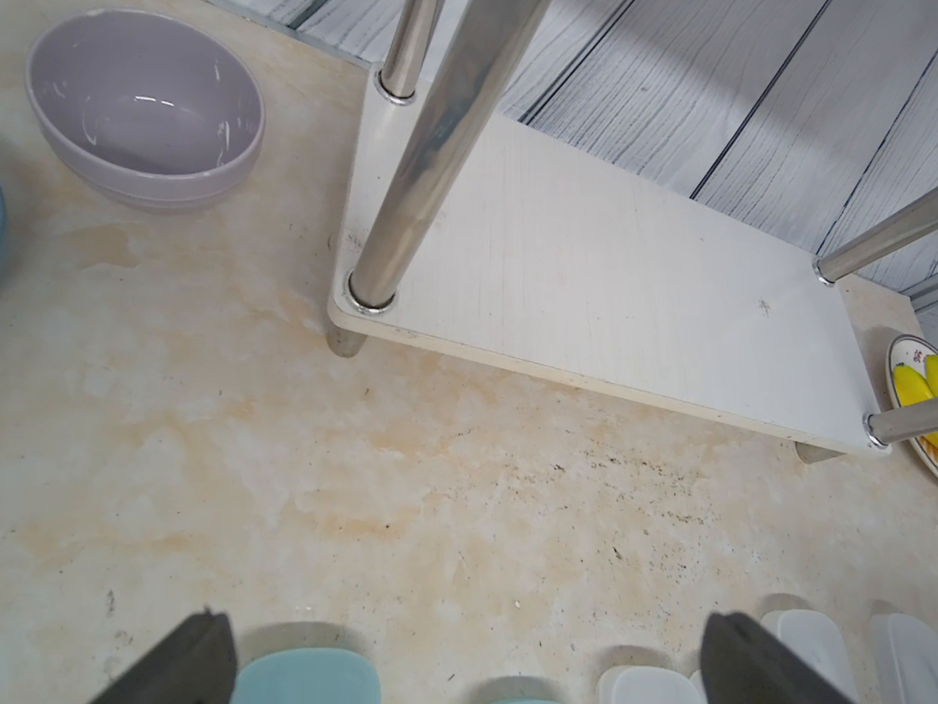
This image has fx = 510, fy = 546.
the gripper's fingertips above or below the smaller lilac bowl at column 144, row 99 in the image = below
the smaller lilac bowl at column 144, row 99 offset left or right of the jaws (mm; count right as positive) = -190
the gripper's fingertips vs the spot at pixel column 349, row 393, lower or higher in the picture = lower
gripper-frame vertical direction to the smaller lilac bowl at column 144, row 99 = up
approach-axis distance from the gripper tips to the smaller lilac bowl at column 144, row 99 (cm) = 27.9
